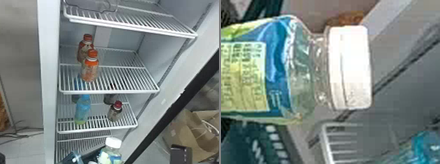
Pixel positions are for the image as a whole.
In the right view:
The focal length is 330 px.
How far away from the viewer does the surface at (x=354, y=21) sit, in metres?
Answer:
1.488m
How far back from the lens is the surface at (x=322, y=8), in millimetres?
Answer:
1448mm
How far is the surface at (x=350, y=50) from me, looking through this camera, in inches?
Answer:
5.7in
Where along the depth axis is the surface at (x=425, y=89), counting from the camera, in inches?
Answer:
23.1in
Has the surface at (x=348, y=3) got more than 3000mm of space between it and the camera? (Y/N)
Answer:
N
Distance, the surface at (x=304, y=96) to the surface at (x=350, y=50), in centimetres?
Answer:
3.0cm
